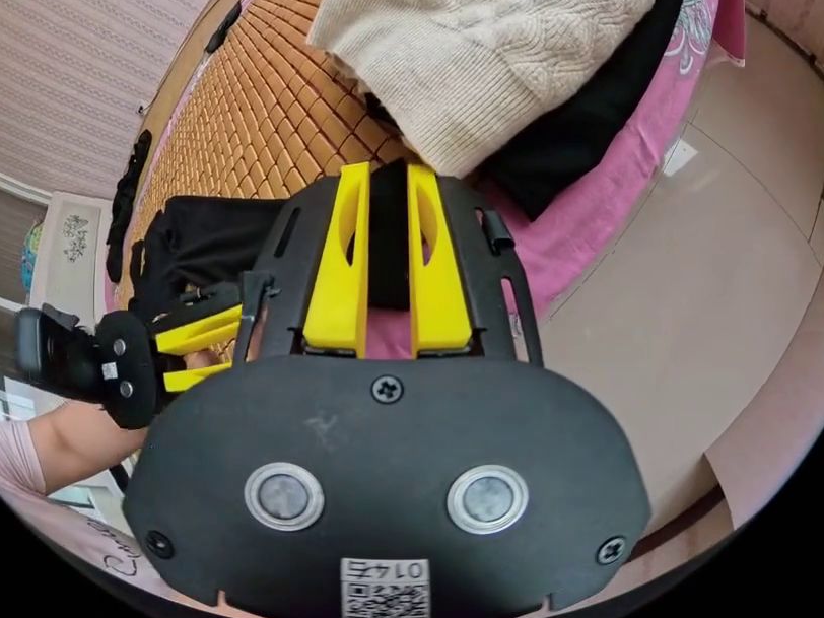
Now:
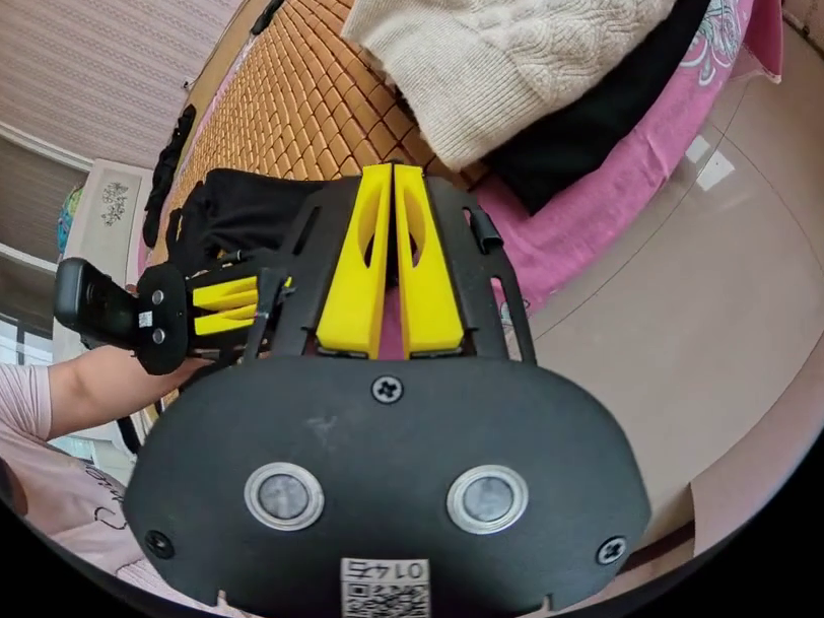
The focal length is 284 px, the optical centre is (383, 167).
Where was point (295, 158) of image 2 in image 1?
[260, 180]
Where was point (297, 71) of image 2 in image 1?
[256, 87]
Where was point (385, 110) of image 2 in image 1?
[355, 121]
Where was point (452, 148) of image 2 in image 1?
[443, 155]
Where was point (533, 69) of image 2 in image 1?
[527, 67]
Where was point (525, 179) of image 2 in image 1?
[523, 183]
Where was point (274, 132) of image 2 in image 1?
[235, 153]
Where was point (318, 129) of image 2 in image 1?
[282, 147]
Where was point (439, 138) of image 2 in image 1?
[428, 146]
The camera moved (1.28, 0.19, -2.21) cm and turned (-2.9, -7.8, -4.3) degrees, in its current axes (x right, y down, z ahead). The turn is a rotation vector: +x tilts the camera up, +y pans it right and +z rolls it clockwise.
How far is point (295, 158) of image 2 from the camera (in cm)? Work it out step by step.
Match in image 1: (260, 180)
Lens distortion: small
Corrected for the turn = (260, 180) rotated by (2.9, 7.8, 4.3) degrees = (304, 158)
Parallax in x = 304 − 295 = 9 px, too small to triangulate
Estimated depth ≈ 40.3 cm
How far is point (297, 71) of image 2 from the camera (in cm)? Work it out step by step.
Match in image 1: (256, 87)
Lens distortion: too large to triangulate
Estimated depth ≈ 50.5 cm
